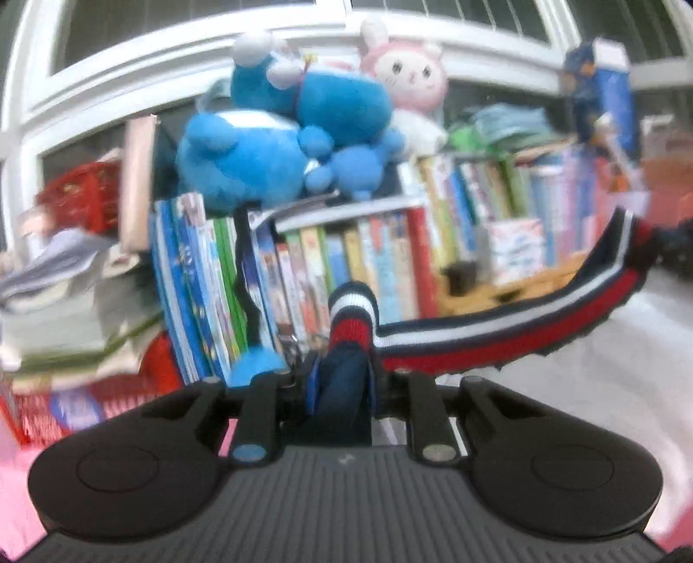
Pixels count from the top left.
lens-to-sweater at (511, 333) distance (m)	0.163
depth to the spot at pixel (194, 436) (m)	0.062
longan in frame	NO.
